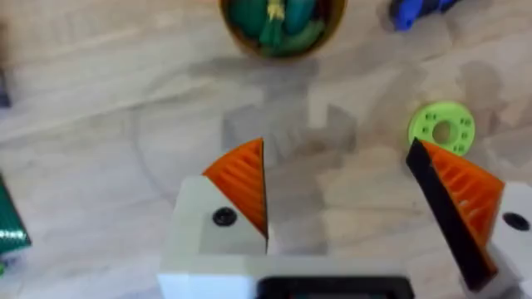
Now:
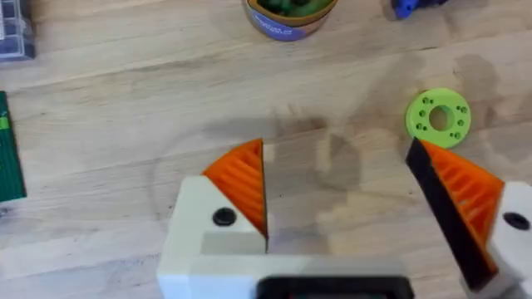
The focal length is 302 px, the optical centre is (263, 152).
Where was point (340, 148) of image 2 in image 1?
[342, 169]
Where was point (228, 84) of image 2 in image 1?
[222, 114]
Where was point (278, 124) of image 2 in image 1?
[278, 151]
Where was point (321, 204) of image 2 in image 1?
[326, 227]
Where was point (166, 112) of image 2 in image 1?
[161, 150]
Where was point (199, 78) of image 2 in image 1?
[191, 110]
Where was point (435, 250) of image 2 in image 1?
[436, 260]
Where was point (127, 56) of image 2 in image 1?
[111, 93]
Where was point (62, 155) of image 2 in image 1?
[61, 204]
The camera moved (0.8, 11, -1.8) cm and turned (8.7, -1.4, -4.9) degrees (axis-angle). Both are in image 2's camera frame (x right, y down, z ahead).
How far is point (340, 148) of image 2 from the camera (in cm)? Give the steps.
In image 1: (342, 169)
Lens distortion: small
With the camera's turn undone = (342, 169) rotated by (-8.7, 1.4, 4.9) degrees = (348, 223)
Disparity in y = 223 - 148 = 75 px
Pixels from centre = 223 - 152 = 71 px
Depth = (focal length · move down - pixels from centre · move ahead) / disparity = (302 · 11 - 71 · (-1.8)) / 75 = (3322 - (-127.8)) / 75 = 3449.8 / 75 = 46.0 cm
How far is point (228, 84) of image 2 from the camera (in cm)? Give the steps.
In image 1: (222, 114)
Lens distortion: small
With the camera's turn undone = (222, 114) rotated by (-8.7, 1.4, 4.9) degrees = (231, 157)
Disparity in y = 157 - 84 = 73 px
Pixels from centre = 157 - 152 = 5 px
Depth = (focal length · move down - pixels from centre · move ahead) / disparity = (302 · 11 - 5 · (-1.8)) / 73 = (3322 - (-9)) / 73 = 3331 / 73 = 45.6 cm
